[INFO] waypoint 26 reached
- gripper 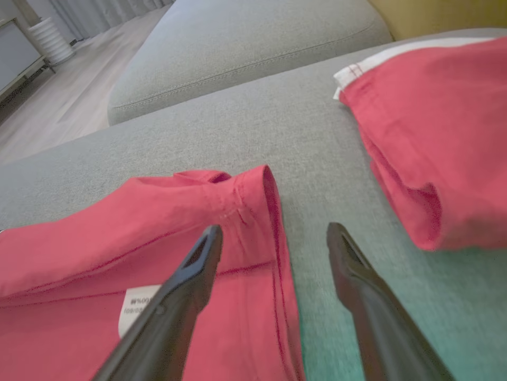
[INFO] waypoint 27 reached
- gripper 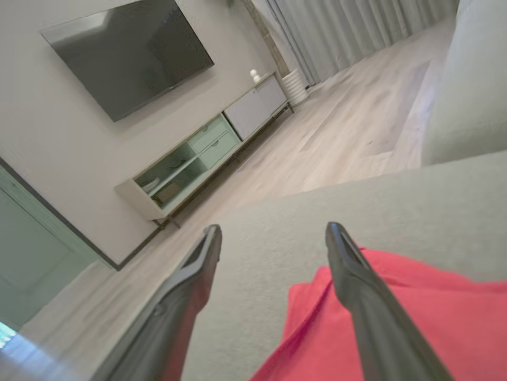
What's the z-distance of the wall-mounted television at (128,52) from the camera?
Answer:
2.235 m
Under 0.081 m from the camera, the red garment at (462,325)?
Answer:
no
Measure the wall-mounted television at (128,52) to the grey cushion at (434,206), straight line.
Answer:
2.579 m
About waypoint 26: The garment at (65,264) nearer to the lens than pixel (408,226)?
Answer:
no
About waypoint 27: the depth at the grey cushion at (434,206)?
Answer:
0.236 m
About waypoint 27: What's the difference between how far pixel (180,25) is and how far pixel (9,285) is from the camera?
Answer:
0.438 m
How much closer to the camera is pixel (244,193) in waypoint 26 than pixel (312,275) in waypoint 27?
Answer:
0.129 m
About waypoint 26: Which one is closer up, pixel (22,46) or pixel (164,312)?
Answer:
pixel (164,312)
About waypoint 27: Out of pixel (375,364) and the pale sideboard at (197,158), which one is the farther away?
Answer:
the pale sideboard at (197,158)
